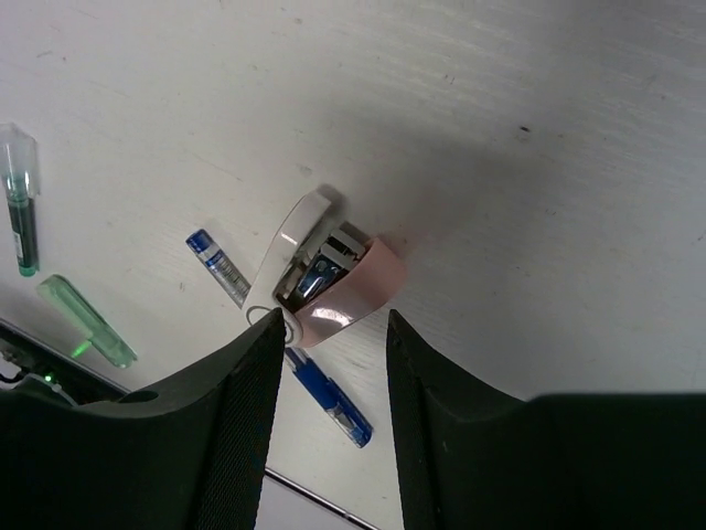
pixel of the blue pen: column 323, row 392
